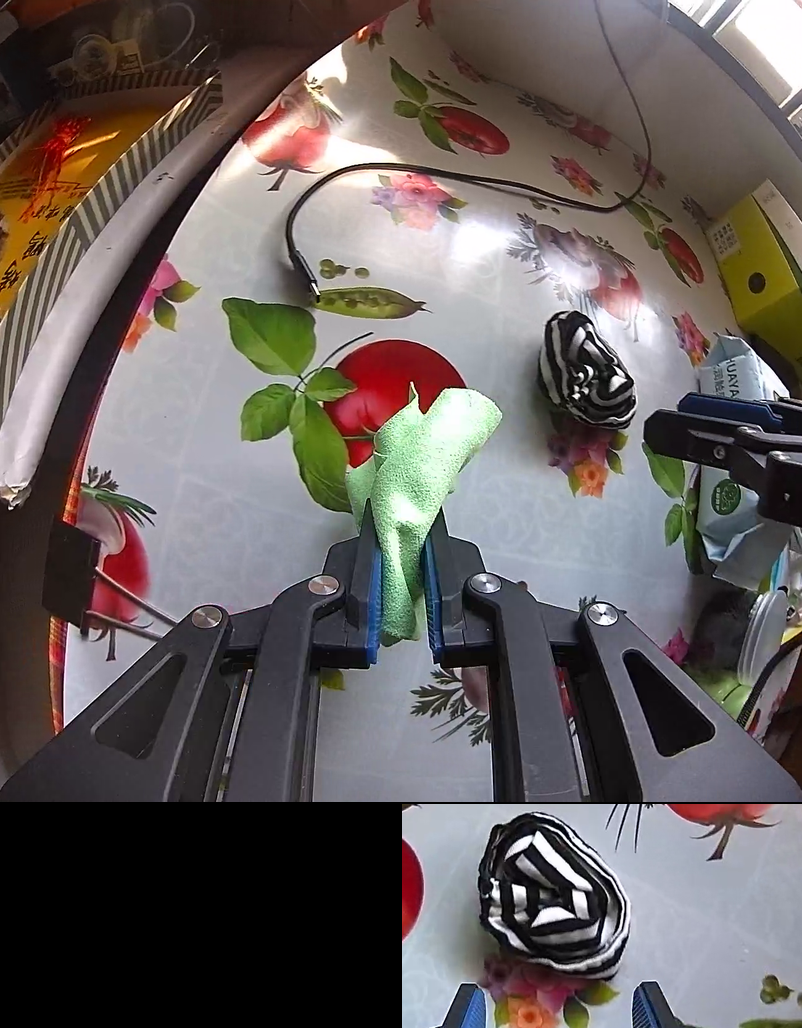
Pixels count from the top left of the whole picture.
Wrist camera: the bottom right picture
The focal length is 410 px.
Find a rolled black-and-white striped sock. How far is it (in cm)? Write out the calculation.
Location: (552, 902)
Endpoints: (479, 866), (630, 922)
Apparent size = √((630 − 479)² + (922 − 866)²) = 161 px
Real size ≈ 6.5 cm
Distance from the camera = focal length × real size ÷ apparent size = 410 × 6.5 ÷ 161 = 16.6 cm
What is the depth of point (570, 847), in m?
0.164
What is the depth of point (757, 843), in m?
0.166
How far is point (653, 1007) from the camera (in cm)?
10.4
